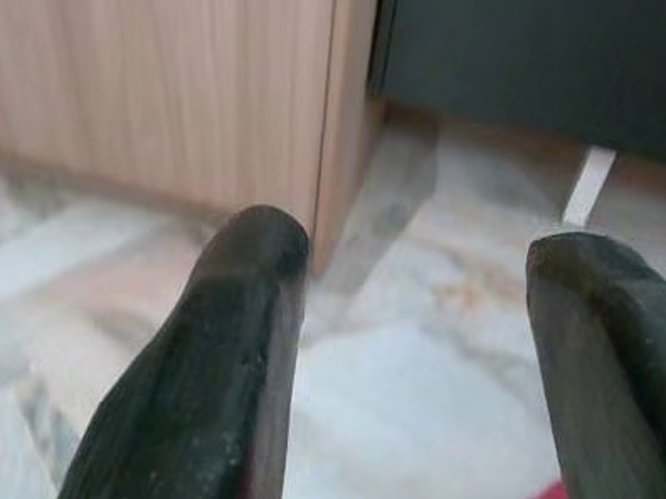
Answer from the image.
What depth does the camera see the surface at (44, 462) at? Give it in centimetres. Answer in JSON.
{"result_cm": 78.7}
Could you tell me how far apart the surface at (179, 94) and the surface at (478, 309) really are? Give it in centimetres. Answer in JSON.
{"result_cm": 51.5}
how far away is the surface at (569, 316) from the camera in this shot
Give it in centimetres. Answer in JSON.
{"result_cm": 8.4}
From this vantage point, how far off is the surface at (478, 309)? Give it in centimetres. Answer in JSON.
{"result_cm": 99.7}
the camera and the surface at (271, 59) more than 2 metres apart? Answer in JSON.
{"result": false}
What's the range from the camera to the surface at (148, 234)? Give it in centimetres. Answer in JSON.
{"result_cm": 104.2}
